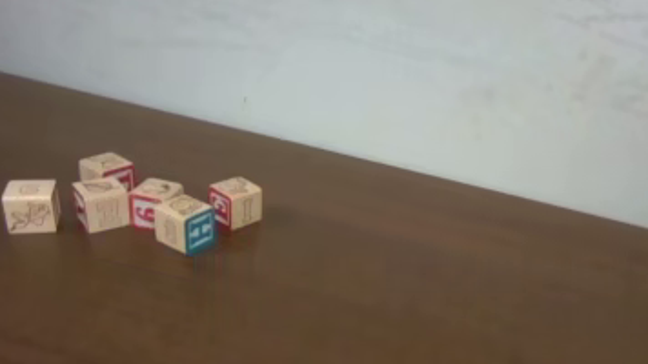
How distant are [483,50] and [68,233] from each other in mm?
398

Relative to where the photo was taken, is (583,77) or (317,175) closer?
(583,77)

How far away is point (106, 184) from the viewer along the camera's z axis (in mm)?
483

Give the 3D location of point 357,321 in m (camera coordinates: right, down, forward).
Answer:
(0.024, 0.095, 0.400)

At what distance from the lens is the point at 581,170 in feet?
1.898

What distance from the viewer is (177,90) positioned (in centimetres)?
72.5

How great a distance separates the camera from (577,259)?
0.501 metres

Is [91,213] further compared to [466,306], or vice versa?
[91,213]

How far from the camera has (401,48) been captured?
23.88 inches

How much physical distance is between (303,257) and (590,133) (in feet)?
1.037

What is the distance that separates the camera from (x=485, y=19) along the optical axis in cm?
56.5

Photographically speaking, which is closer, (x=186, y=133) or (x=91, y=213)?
(x=91, y=213)

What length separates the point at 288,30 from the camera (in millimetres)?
646

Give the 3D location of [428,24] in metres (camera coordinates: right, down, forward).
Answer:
(0.105, -0.155, 0.588)

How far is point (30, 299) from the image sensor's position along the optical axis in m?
0.401

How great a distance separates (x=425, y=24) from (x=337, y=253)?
257 mm

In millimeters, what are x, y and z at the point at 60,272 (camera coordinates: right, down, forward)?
(-176, 63, 430)

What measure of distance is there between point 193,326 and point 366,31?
35.7 cm

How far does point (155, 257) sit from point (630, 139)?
446 millimetres

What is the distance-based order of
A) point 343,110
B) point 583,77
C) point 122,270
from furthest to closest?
point 343,110 > point 583,77 > point 122,270

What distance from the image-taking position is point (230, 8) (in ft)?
2.173

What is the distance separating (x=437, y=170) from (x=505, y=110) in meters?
0.099

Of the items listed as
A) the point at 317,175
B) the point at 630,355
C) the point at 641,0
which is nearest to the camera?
the point at 630,355
